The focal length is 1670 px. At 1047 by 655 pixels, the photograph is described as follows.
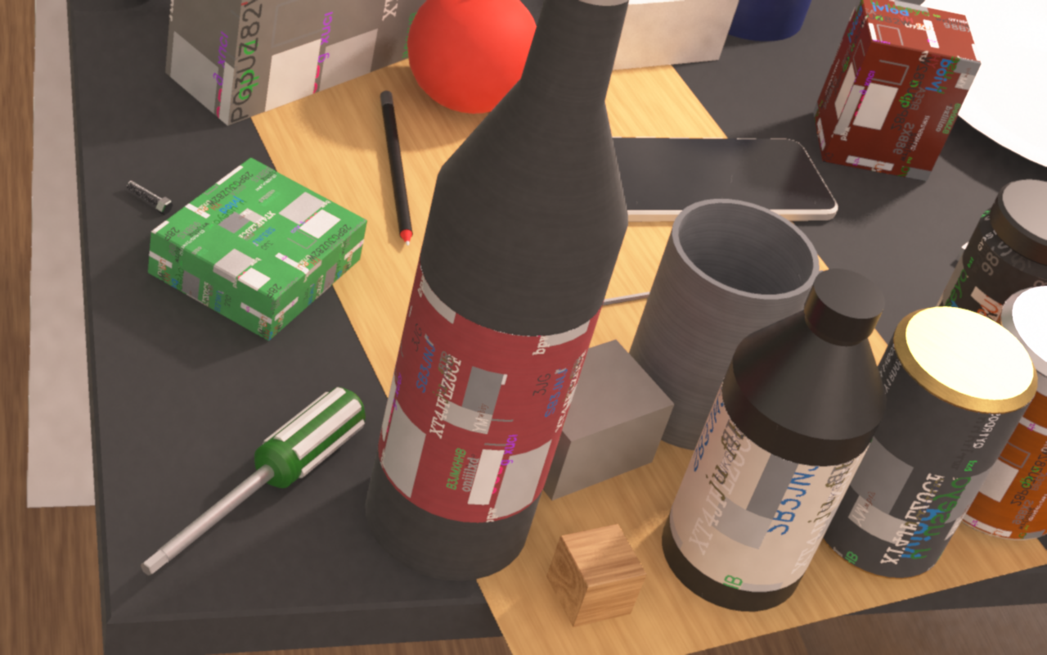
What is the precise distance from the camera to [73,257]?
1.59 meters

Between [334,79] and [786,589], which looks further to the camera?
[334,79]

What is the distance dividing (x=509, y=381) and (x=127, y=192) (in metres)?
0.32

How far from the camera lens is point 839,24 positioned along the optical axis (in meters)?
1.18

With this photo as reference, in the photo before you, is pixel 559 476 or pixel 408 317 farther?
pixel 559 476

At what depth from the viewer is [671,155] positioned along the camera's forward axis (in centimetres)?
100.0

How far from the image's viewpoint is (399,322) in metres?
0.85

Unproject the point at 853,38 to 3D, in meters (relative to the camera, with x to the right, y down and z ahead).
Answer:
(0.202, -0.177, 1.022)

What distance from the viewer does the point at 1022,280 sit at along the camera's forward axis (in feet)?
2.82

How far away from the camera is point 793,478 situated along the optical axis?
2.297 feet

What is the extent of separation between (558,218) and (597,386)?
0.631 ft

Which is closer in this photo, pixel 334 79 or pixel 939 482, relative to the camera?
pixel 939 482

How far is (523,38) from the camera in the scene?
963mm

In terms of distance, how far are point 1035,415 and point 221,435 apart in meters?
0.38

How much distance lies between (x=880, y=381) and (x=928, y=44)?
0.36 meters

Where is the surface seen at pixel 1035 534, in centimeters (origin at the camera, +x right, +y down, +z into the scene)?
(25.3, 10.2, 82.6)

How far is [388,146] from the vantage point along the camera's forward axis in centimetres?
95.2

